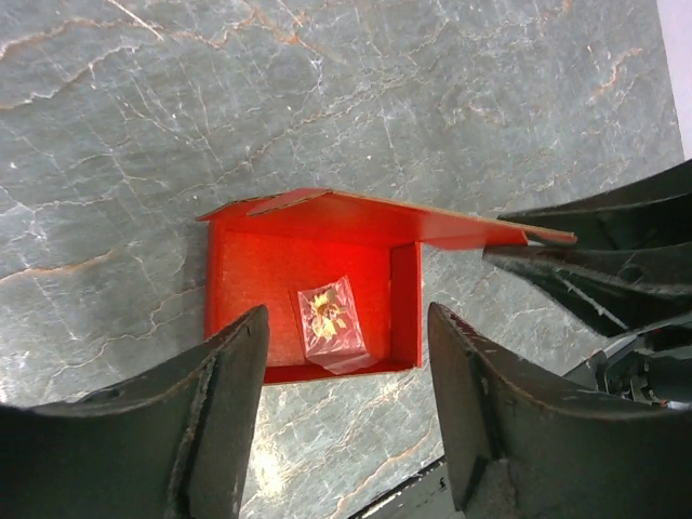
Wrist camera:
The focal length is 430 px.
I need to know: is the spot at 484,388 nearer the camera than the spot at 348,430 is? Answer in JSON.
=> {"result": true}
Give the depth of the spot at 635,225 relative to the camera. Report lengths in metres. Answer in JSON.
=> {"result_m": 0.189}
Ranking the spot at 291,341 and the spot at 450,374 by distance from the camera, which comes out farther? Answer in JSON.
=> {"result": "spot at 291,341"}
0.5m: is the spot at 504,274 farther than that from the camera? Answer in JSON.
=> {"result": false}
